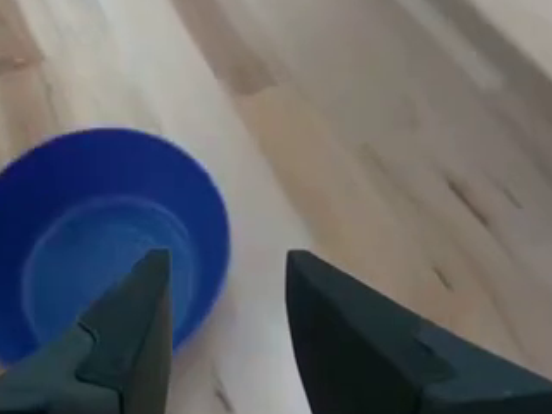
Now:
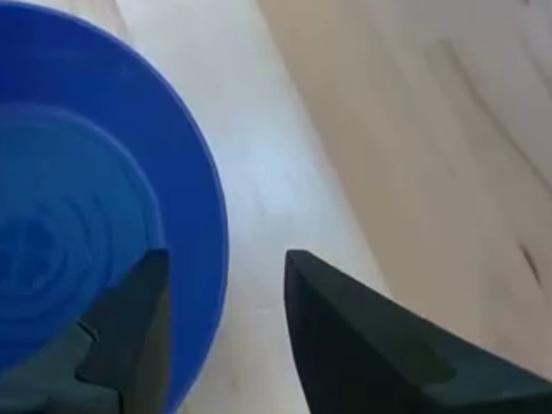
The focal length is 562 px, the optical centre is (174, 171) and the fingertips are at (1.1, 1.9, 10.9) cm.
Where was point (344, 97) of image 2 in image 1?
[306, 179]
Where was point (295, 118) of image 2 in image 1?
[276, 192]
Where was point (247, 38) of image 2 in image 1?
[246, 152]
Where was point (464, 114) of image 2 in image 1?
[384, 186]
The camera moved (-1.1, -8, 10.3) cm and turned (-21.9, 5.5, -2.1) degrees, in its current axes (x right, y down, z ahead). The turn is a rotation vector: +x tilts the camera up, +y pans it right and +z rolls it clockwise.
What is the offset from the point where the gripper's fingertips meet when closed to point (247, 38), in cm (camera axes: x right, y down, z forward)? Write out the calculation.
Same point in image 1: (246, 152)
Lens distortion: small
Without the rotation = (246, 152) rotated by (21.9, -5.5, 2.1) degrees = (200, -74)
Shift in y = -74 - 38 = -112 px
Pixels from centre = -74 - 171 = -245 px
Depth = (focal length * move down - pixels from centre * move ahead) / shift = (562 * (-8) - (-245) * 10.3) / (-112) = (-4496 - (-2523.5)) / (-112) = -1972.5 / (-112) = 17.6 cm
Right of the camera = (x - centre x) * depth / focal length = (247 - 174) * 17.6 / 562 = 2.3 cm
Down from the camera = (y - centre y) * depth / focal length = (38 - 171) * 17.6 / 562 = -4.2 cm
Offset = (right, down, depth) - fingertips = (2.3, -4.2, 17.6) - (1.1, 1.9, 10.9) = (1.2, -6.1, 6.7) cm
Would closing now pinch that exact spot? no
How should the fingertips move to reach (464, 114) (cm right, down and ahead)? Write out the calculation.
Same point in image 1: (384, 186)
Lens distortion: small
Without the rotation = (384, 186) rotated by (21.9, -5.5, 2.1) degrees = (338, -27)
Shift in y = -27 - 114 = -141 px
Pixels from centre = -27 - 171 = -198 px
Depth = (focal length * move down - pixels from centre * move ahead) / shift = (562 * (-8) - (-198) * 10.3) / (-141) = (-4496 - (-2039.4)) / (-141) = -2456.6 / (-141) = 17.4 cm
Right of the camera = (x - centre x) * depth / focal length = (464 - 174) * 17.4 / 562 = 9.0 cm
Down from the camera = (y - centre y) * depth / focal length = (114 - 171) * 17.4 / 562 = -1.8 cm
Offset = (right, down, depth) - fingertips = (9.0, -1.8, 17.4) - (1.1, 1.9, 10.9) = (7.9, -3.7, 6.5) cm
Would closing now pinch that exact spot? no
